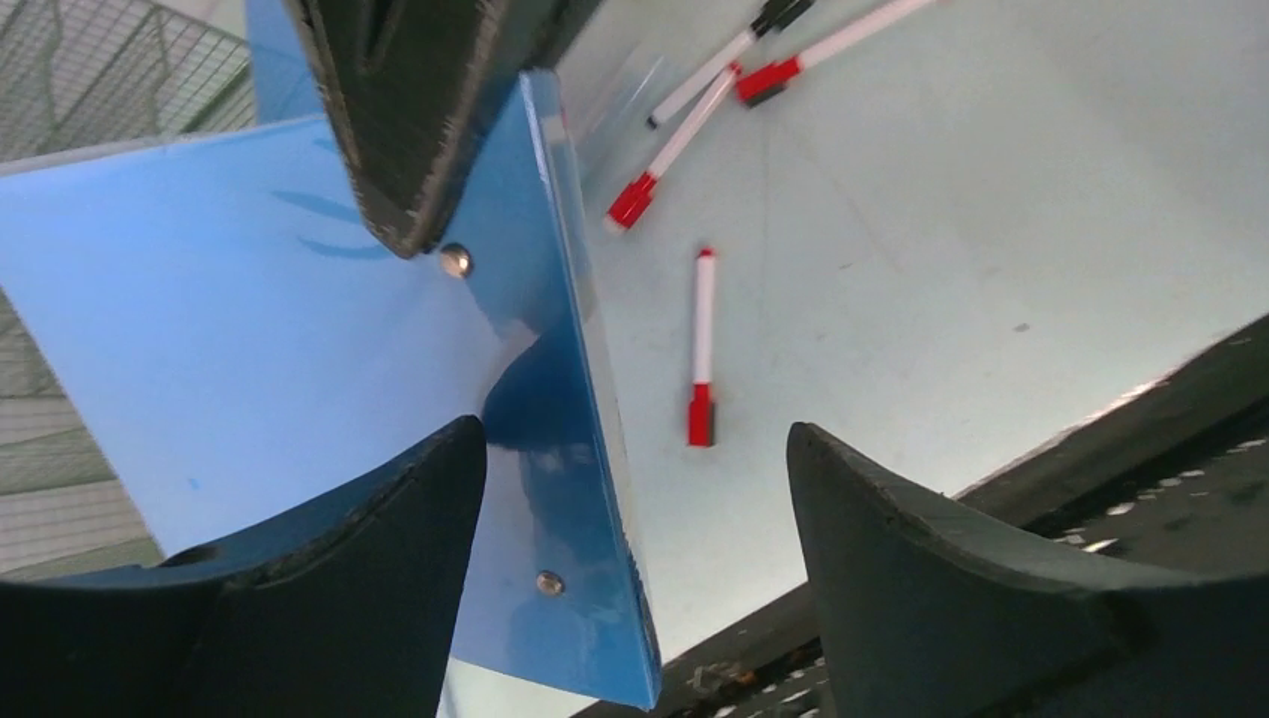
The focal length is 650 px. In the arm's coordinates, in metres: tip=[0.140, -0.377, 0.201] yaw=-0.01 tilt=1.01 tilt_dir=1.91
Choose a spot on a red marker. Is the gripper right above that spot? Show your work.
Red marker: pixel (702, 332)
Where the gripper would land: (631, 438)
Gap right in the image ≈ -0.059 m (measured in the arm's xy plane; from this camera angle, the point appears right of the landing spot)
Gap up in the image ≈ 0.040 m
Image right, in the arm's axes = (cos(yaw), sin(yaw)) = (cos(-0.01), sin(-0.01)) = (1.000, -0.010)
Image up, in the arm's axes = (-sin(yaw), cos(yaw)) = (0.010, 1.000)
Move = gap right × image right + gap up × image up = -0.059 × (1.000, -0.010) + 0.040 × (0.010, 1.000) = (-0.059, 0.041) m
Target = tip + move = (0.140, -0.377) + (-0.059, 0.041) = (0.081, -0.336) m
Distance to move = √((-0.059)² + 0.041²) = 0.072 m
Lined up (within 0.02 m)? 0.072 ≥ 0.02, so no
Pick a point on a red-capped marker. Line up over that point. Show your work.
Red-capped marker: pixel (627, 208)
Where the gripper would land: (631, 438)
Gap right in the image ≈ -0.102 m
Gap up in the image ≈ 0.113 m
Image right, in the arm's axes = (cos(yaw), sin(yaw)) = (cos(-0.01), sin(-0.01)) = (1.000, -0.010)
Image up, in the arm's axes = (-sin(yaw), cos(yaw)) = (0.010, 1.000)
Move = gap right × image right + gap up × image up = -0.102 × (1.000, -0.010) + 0.113 × (0.010, 1.000) = (-0.101, 0.114) m
Target = tip + move = (0.140, -0.377) + (-0.101, 0.114) = (0.039, -0.263) m
Distance to move = √((-0.101)² + 0.114²) = 0.152 m
Lined up before moving (within 0.02 m)? 0.152 ≥ 0.02, so no
